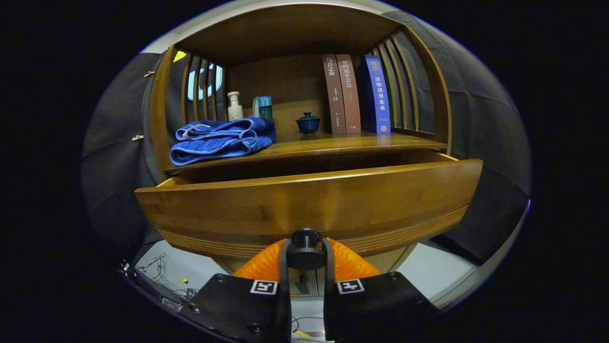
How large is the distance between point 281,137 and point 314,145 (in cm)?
17.6

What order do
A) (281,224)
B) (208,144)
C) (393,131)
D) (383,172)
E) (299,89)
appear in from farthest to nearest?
(299,89), (393,131), (208,144), (281,224), (383,172)

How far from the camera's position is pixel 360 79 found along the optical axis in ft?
1.160

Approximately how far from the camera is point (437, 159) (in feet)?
0.651

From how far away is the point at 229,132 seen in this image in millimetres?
214

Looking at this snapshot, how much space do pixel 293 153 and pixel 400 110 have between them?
0.324 meters

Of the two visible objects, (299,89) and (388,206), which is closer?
(388,206)

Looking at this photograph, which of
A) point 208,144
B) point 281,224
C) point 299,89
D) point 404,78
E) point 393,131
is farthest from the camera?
point 299,89

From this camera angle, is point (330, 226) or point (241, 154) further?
point (241, 154)

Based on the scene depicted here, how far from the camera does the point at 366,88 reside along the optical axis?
13.38 inches

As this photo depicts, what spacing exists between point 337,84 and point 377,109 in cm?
12.0

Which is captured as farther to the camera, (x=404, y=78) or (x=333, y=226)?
(x=404, y=78)

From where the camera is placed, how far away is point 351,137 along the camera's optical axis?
0.940 ft

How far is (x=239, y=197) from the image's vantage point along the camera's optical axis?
133 mm

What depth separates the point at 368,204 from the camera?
0.139 metres

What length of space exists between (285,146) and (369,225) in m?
0.183

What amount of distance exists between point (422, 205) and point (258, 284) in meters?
0.181

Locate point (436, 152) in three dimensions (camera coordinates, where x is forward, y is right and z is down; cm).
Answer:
(20.1, 22.5, -5.1)

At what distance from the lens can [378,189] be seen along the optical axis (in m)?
0.132

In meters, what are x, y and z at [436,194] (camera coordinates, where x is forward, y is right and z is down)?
(0.136, 0.150, 0.022)

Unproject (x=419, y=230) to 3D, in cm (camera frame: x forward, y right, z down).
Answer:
(15.3, 14.5, 7.9)

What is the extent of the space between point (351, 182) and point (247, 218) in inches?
4.23

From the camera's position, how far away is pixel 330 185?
130 mm
